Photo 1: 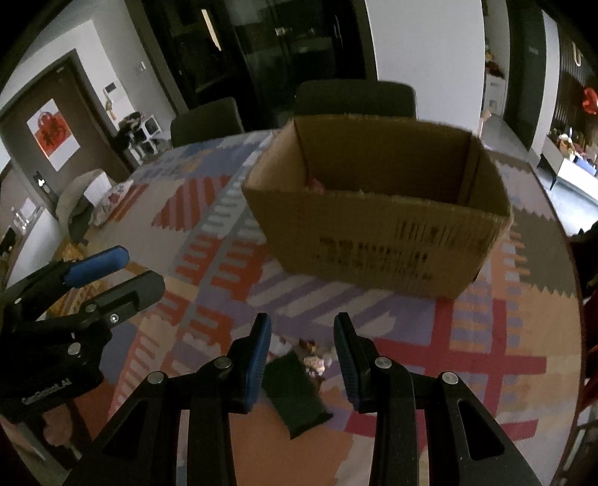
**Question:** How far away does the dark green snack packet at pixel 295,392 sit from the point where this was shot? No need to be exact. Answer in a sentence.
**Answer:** In camera coordinates, the dark green snack packet at pixel 295,392 has a depth of 216 millimetres.

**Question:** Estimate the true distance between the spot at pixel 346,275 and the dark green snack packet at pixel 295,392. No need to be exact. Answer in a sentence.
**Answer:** In the real scene, the spot at pixel 346,275 and the dark green snack packet at pixel 295,392 are separated by 145 millimetres, point to point.

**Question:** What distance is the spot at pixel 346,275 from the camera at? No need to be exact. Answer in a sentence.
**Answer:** Looking through the camera, the spot at pixel 346,275 is about 267 millimetres away.

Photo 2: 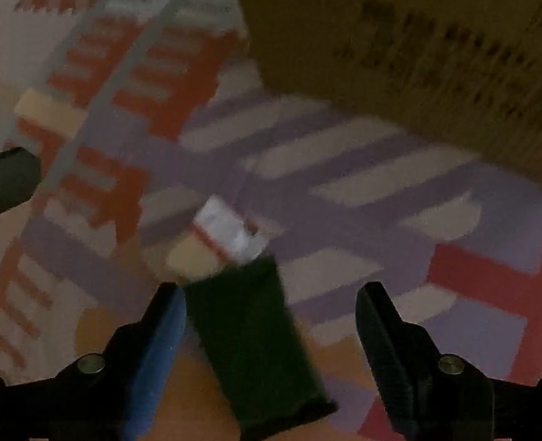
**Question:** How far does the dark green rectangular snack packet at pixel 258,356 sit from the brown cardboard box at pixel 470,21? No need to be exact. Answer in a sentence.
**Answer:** Measured in 3D, the distance from the brown cardboard box at pixel 470,21 to the dark green rectangular snack packet at pixel 258,356 is 180 millimetres.

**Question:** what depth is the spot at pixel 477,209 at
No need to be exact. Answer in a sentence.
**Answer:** The scene depth at the spot at pixel 477,209 is 199 millimetres.

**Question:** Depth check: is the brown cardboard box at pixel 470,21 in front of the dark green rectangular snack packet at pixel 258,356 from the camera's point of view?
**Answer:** yes

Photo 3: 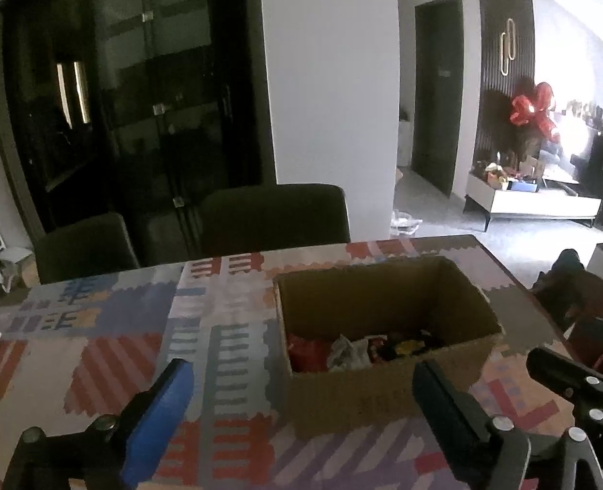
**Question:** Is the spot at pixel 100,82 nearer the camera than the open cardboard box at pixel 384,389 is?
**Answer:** no

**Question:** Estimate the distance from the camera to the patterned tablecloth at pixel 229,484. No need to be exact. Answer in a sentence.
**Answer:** As far as I can tell, the patterned tablecloth at pixel 229,484 is 260 millimetres from the camera.

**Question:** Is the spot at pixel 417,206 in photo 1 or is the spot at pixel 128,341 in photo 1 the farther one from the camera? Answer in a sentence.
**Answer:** Checking the spot at pixel 417,206 in photo 1 against the spot at pixel 128,341 in photo 1, the farther from the camera turns out to be the spot at pixel 128,341 in photo 1.

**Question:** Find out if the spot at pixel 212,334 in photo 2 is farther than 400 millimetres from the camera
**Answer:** no

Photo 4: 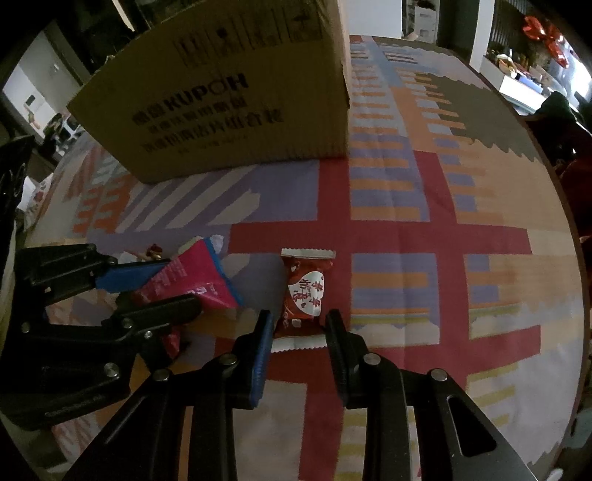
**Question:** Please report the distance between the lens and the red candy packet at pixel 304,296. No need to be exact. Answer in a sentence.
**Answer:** The distance from the camera to the red candy packet at pixel 304,296 is 130 millimetres.

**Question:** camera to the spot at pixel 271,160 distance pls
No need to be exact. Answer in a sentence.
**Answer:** Seen from the camera, the spot at pixel 271,160 lies at a depth of 188 millimetres.

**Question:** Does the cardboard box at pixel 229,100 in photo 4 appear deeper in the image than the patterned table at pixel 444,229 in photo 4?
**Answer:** no

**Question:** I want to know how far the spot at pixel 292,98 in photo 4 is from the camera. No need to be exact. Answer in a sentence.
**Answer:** The spot at pixel 292,98 in photo 4 has a depth from the camera of 123 millimetres.

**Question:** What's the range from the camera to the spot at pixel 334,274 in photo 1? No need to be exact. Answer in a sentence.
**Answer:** The spot at pixel 334,274 in photo 1 appears at a camera distance of 276 millimetres.

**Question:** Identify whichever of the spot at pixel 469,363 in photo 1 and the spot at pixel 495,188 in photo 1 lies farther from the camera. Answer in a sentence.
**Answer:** Between the spot at pixel 469,363 in photo 1 and the spot at pixel 495,188 in photo 1, the object deeper in the scene is the spot at pixel 469,363 in photo 1.

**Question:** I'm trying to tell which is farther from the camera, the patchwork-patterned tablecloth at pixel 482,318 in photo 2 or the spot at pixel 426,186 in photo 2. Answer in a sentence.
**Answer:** Looking at the patchwork-patterned tablecloth at pixel 482,318 in photo 2 and the spot at pixel 426,186 in photo 2, the one further back is the spot at pixel 426,186 in photo 2.

